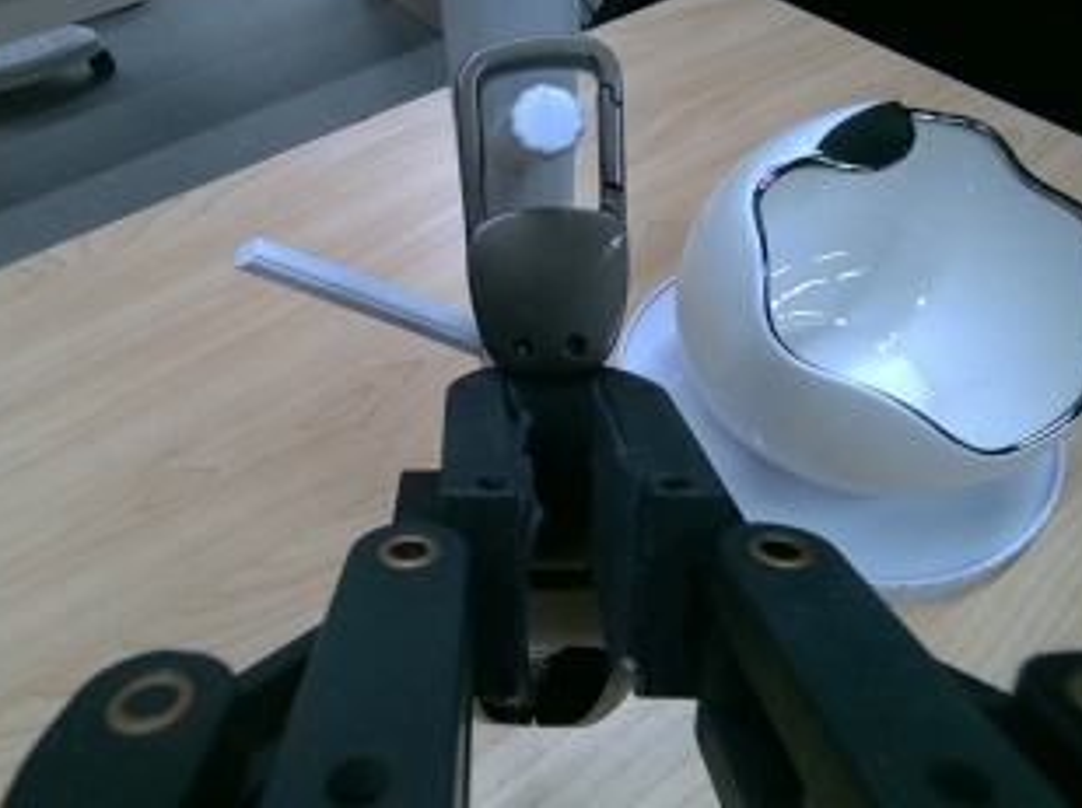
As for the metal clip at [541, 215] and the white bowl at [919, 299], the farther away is the white bowl.
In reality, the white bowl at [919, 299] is 4.8 inches wide.
